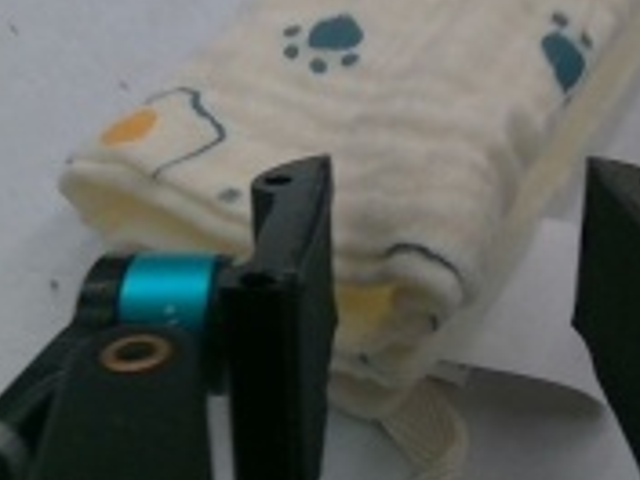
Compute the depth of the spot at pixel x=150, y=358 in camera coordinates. approximately 7.2 cm
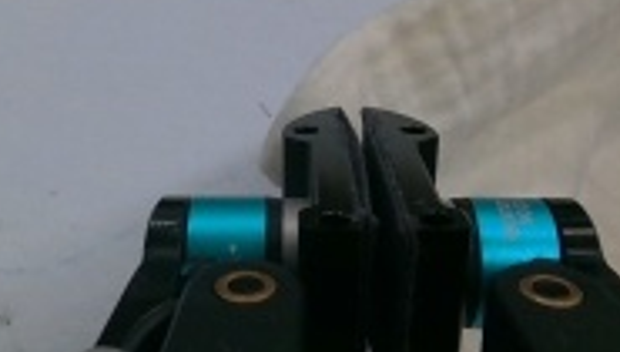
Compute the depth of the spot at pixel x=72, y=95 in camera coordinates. approximately 19.5 cm
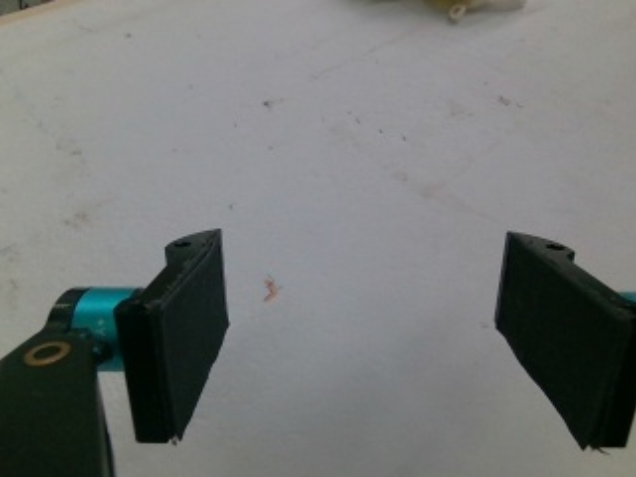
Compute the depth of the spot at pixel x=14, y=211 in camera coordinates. approximately 21.9 cm
